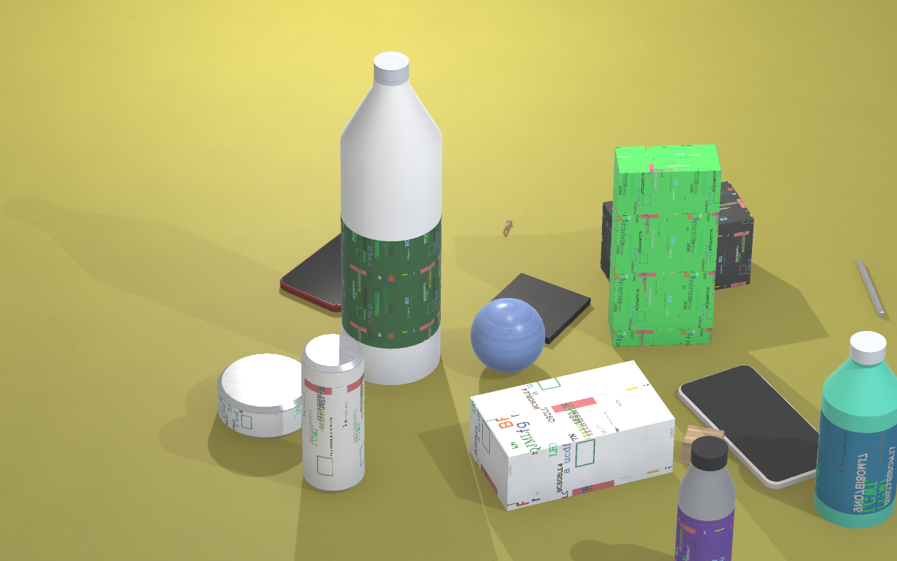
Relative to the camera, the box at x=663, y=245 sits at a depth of 3.47 metres.
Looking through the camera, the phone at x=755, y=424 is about 3.42 metres away.
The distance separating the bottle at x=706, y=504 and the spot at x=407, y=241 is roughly 0.39 metres.
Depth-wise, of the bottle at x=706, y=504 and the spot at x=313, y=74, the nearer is the bottle at x=706, y=504.
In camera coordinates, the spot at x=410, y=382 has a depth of 3.48 metres.
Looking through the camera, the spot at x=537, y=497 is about 3.34 metres away.
